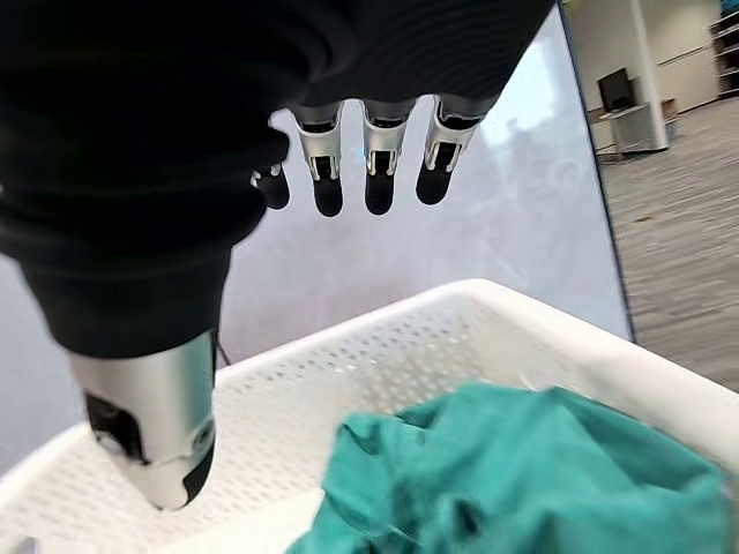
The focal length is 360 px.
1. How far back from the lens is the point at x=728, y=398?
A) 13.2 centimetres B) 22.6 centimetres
A)
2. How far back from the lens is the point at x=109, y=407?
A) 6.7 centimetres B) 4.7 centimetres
A)
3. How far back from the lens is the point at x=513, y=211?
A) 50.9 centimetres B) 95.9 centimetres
A)
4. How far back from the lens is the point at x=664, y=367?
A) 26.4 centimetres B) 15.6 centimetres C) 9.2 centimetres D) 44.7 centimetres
B)
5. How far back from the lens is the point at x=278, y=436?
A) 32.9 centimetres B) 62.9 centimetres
A)
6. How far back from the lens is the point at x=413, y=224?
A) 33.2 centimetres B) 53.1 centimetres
B)
